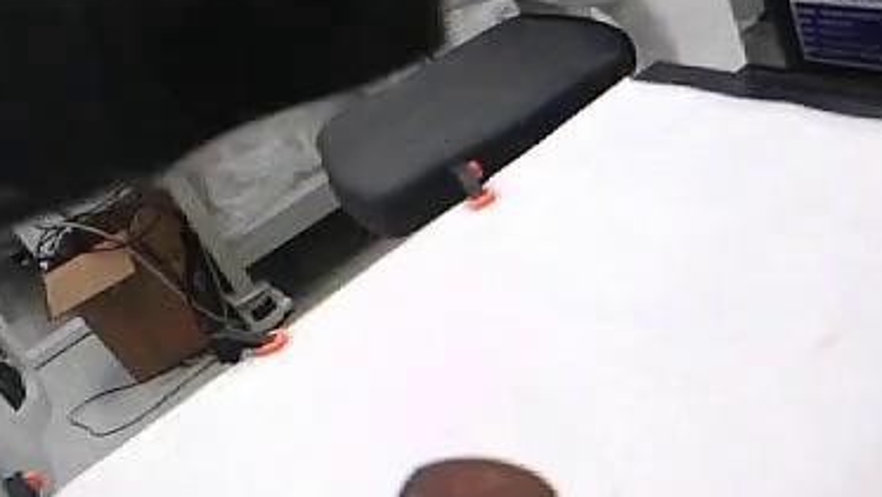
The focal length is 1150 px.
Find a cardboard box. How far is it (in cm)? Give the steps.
Location: (126, 294)
Edges: (102, 244), (171, 365)
Size in the image = sqrt((171 - 102)^2 + (365 - 244)^2) = 139 px
Real size: about 28.7 cm
Distance from the camera = focal length * real size / size in the image = 1150 * 28.7 / 139 = 237.4 cm
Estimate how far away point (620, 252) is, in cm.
60.3
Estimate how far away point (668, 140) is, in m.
0.677
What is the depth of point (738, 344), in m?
0.498
